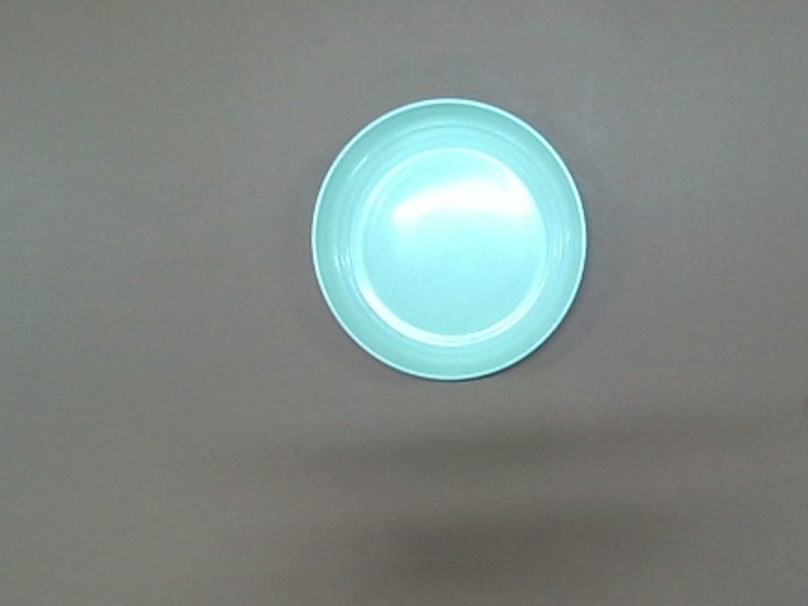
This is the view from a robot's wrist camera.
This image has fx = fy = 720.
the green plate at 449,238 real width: 199 millimetres
